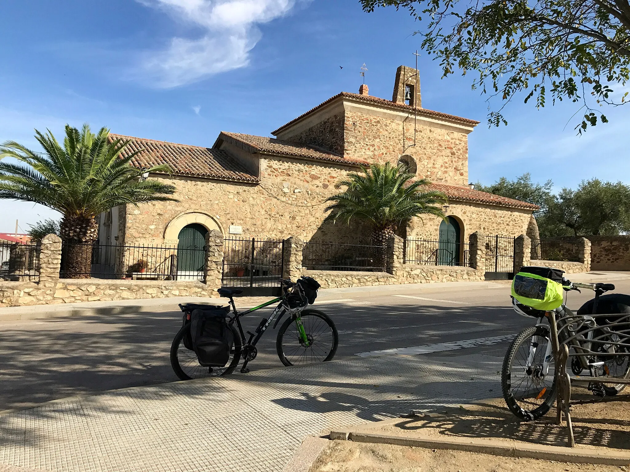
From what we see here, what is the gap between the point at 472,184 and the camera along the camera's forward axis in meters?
30.2

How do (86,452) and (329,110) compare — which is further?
(329,110)

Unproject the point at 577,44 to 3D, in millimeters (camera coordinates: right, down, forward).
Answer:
(4416, -3228, 7559)

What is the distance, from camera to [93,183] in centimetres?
1362

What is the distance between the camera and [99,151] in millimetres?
13766

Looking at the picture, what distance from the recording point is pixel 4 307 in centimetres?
1159

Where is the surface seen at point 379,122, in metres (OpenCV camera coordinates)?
(3.48, -6.13, 24.33)

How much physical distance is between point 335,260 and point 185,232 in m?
6.96

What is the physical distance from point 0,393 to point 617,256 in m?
29.4

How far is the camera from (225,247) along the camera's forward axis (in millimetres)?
18938

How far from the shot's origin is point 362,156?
78.2 ft

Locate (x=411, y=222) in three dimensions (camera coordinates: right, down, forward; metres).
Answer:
(4.69, -0.66, 21.81)

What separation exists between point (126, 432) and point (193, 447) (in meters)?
0.61

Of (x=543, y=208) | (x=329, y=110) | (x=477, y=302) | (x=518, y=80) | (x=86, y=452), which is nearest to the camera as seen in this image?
(x=86, y=452)

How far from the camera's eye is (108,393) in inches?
164

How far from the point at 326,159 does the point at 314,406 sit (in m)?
18.4

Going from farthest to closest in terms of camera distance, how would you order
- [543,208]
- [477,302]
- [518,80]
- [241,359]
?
1. [543,208]
2. [477,302]
3. [518,80]
4. [241,359]

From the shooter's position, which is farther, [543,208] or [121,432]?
[543,208]

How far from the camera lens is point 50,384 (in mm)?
4945

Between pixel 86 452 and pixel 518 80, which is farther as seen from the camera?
pixel 518 80

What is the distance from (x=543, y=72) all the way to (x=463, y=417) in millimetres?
7635

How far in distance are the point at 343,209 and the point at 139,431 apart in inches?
682

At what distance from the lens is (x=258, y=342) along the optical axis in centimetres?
730
